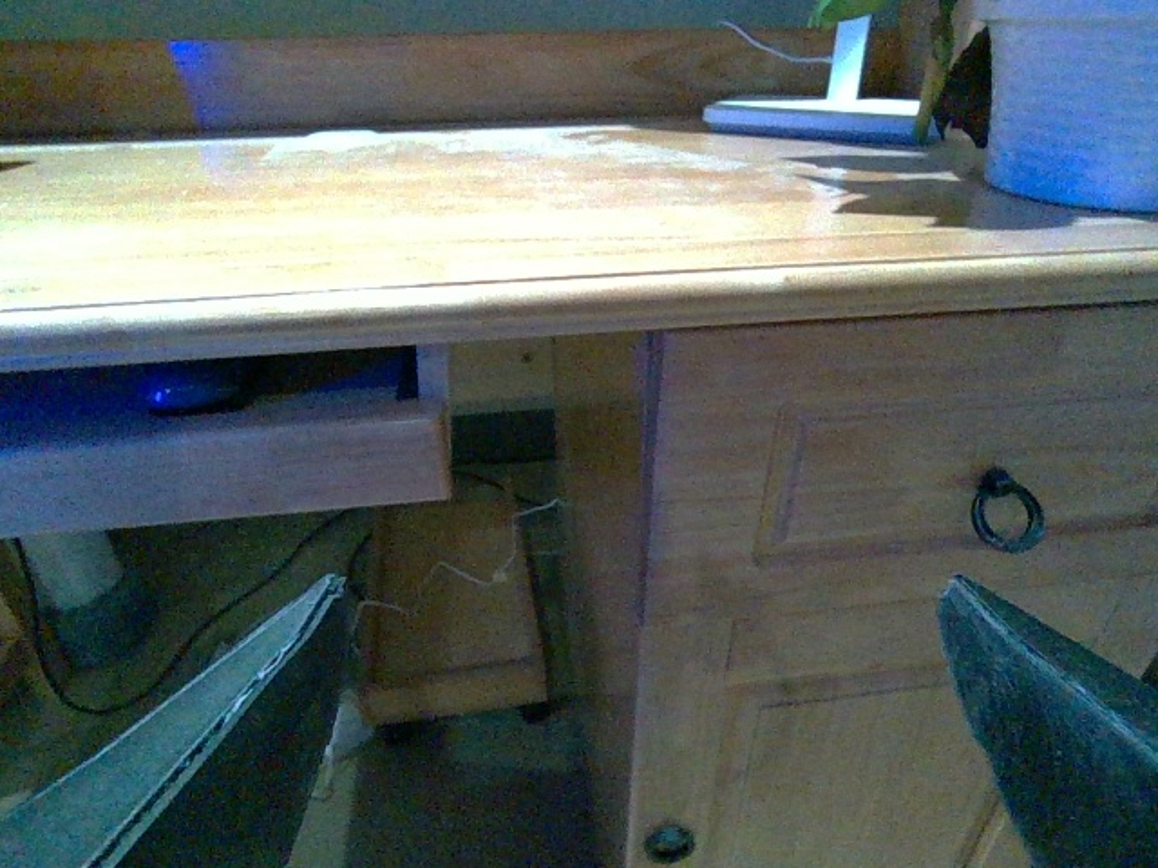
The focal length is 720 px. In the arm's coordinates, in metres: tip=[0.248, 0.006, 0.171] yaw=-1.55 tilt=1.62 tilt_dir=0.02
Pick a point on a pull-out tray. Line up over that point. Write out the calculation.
Pull-out tray: at (237, 469)
Where the gripper would land: (634, 770)
Offset right in the image ≈ -0.168 m
Offset up in the image ≈ 0.208 m
Image right, in the arm's axes = (cos(yaw), sin(yaw)) = (cos(-1.55), sin(-1.55)) = (0.021, -1.000)
Image up, in the arm's axes = (-sin(yaw), cos(yaw)) = (1.000, 0.021)
Move = offset right × image right + offset up × image up = -0.168 × (0.021, -1.000) + 0.208 × (1.000, 0.021) = (0.204, 0.172) m
Goal = tip + move = (0.248, 0.006) + (0.204, 0.172) = (0.452, 0.178) m
Length of the move = √(0.204² + 0.172²) = 0.267 m
Lined up to begin with (within 0.02 m)? 0.267 ≥ 0.02, so no
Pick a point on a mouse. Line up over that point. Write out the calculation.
Mouse: at (198, 384)
Where the gripper would land: (634, 770)
Offset right in the image ≈ -0.182 m
Offset up in the image ≈ 0.222 m
Image right, in the arm's axes = (cos(yaw), sin(yaw)) = (cos(-1.55), sin(-1.55)) = (0.021, -1.000)
Image up, in the arm's axes = (-sin(yaw), cos(yaw)) = (1.000, 0.021)
Move = offset right × image right + offset up × image up = -0.182 × (0.021, -1.000) + 0.222 × (1.000, 0.021) = (0.218, 0.187) m
Goal = tip + move = (0.248, 0.006) + (0.218, 0.187) = (0.466, 0.193) m
Length of the move = √(0.218² + 0.187²) = 0.287 m
Lined up to begin with (within 0.02 m)? 0.287 ≥ 0.02, so no
